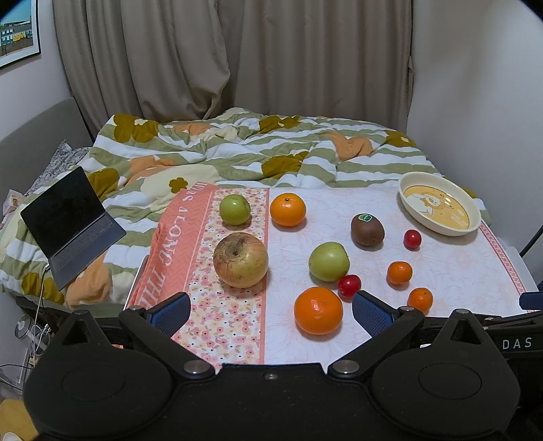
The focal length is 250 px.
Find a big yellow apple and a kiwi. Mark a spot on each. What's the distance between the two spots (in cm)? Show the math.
Big yellow apple: at (240, 260), depth ≈ 30.4 cm
Kiwi: at (367, 230), depth ≈ 36.9 cm
Gap across the image ≈ 18.8 cm
Depth gap = 36.9 - 30.4 = 6.5 cm
Distance = √(gap across the image² + depth gap²) = √(18.8² + 6.5²) = 19.9 cm
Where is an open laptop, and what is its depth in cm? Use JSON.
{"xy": [68, 227], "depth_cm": 68.5}
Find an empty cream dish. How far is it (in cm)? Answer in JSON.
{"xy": [439, 203], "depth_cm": 46.6}
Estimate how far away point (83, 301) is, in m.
0.578
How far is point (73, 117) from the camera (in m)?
1.099
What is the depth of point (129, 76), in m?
1.122
